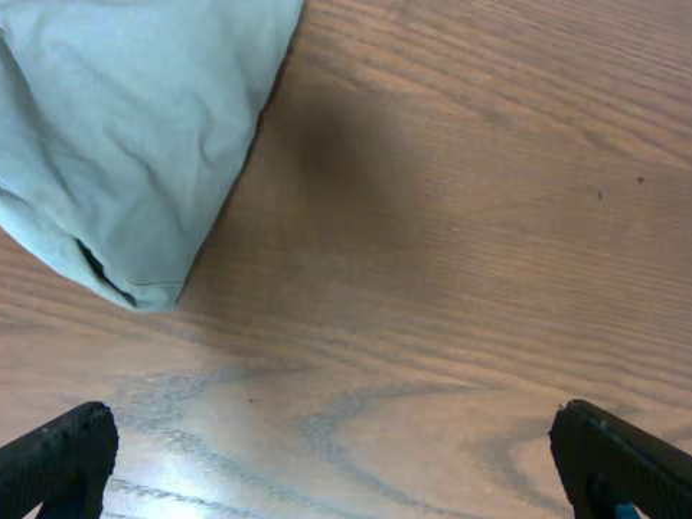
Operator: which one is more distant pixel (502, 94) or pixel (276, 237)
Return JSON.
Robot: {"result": "pixel (502, 94)"}
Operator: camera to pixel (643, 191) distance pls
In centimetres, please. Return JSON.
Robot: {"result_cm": 34.5}
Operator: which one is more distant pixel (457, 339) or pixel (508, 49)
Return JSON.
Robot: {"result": "pixel (508, 49)"}
